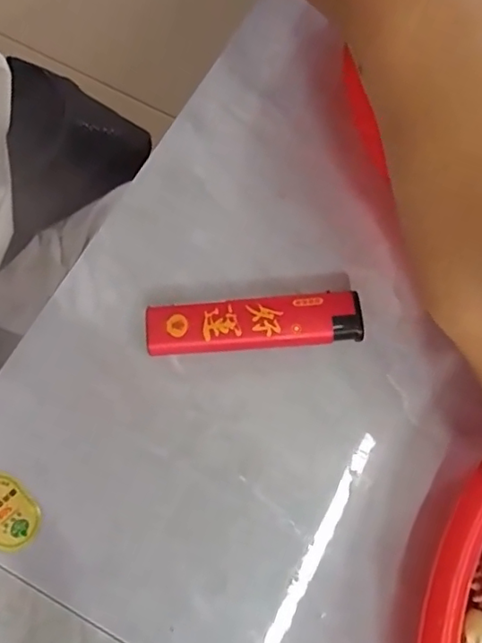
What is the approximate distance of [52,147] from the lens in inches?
15.15

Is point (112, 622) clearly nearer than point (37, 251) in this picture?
Yes

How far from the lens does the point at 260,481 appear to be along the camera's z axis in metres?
0.198

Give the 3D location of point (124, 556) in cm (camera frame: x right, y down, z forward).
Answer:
(-3.8, 7.8, 19.1)

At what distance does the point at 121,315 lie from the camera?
0.215 m

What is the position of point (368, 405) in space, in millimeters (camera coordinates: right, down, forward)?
(47, 30, 206)

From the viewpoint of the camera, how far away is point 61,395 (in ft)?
0.681

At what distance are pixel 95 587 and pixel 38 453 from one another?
49 millimetres

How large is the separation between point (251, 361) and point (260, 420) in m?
0.022

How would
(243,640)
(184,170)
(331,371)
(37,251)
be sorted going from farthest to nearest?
1. (37,251)
2. (184,170)
3. (331,371)
4. (243,640)

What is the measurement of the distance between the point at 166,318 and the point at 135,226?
4.5 cm

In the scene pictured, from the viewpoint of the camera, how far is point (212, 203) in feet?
0.750

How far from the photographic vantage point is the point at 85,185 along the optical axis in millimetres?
390

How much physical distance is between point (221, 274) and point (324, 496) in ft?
0.297

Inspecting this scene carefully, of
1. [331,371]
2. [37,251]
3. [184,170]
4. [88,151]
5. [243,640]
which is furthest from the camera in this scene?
[88,151]

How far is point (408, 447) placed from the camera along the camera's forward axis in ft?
0.659

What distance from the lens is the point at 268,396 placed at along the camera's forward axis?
0.207m

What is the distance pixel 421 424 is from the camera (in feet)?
0.666

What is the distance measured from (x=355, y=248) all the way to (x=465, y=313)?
8.8 cm

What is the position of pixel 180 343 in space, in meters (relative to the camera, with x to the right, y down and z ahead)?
(-0.021, 0.008, 0.204)

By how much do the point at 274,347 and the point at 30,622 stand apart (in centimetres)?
12.1

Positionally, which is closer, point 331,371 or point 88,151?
point 331,371
